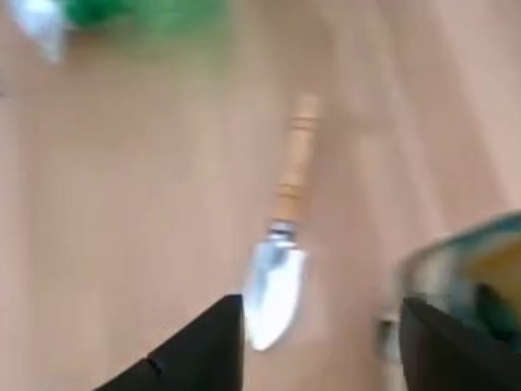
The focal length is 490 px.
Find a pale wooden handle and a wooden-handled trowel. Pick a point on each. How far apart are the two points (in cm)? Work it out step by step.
Pale wooden handle: at (305, 118), depth ≈ 35.3 cm
Wooden-handled trowel: at (272, 290), depth ≈ 31.5 cm
Offset across the image ≈ 12.3 cm
Depth offset = 35.3 - 31.5 = 3.8 cm
Total distance = √(offset across the image² + depth offset²) = √(12.3² + 3.8²) = 12.9 cm
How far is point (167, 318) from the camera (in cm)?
30.9
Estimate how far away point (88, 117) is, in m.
0.349
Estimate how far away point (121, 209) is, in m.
0.329
